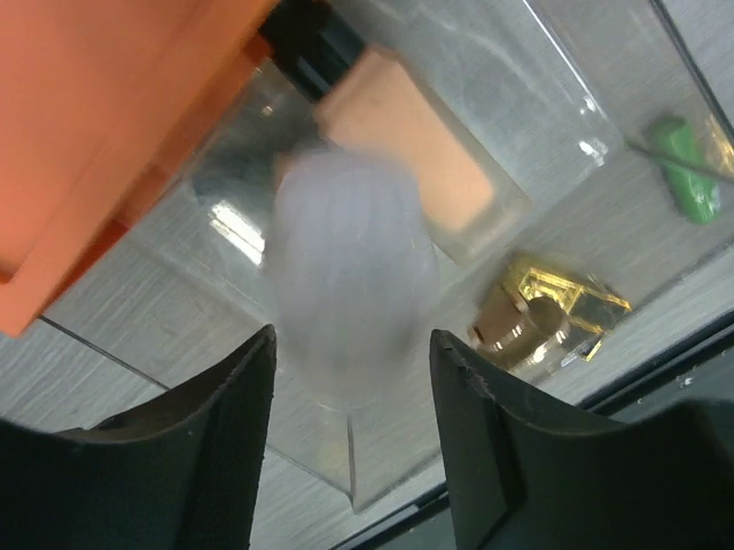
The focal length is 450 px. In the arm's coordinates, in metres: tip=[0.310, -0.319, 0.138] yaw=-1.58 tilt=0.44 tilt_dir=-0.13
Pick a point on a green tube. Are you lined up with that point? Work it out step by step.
Green tube: at (694, 191)
Spot straight below the gripper: (347, 218)
Error right in the picture ≈ 0.196 m
Error up in the picture ≈ 0.018 m
Picture right, in the arm's axes = (cos(yaw), sin(yaw)) = (cos(-1.58), sin(-1.58)) = (-0.009, -1.000)
Picture up, in the arm's axes = (-sin(yaw), cos(yaw)) = (1.000, -0.009)
Move = error right × picture right + error up × picture up = 0.196 × (-0.009, -1.000) + 0.018 × (1.000, -0.009) = (0.016, -0.196) m
Goal = tip + move = (0.310, -0.319) + (0.016, -0.196) = (0.326, -0.515) m
Length of the move = √(0.016² + (-0.196)²) = 0.197 m
Lined up (within 0.02 m)? 0.197 ≥ 0.02, so no
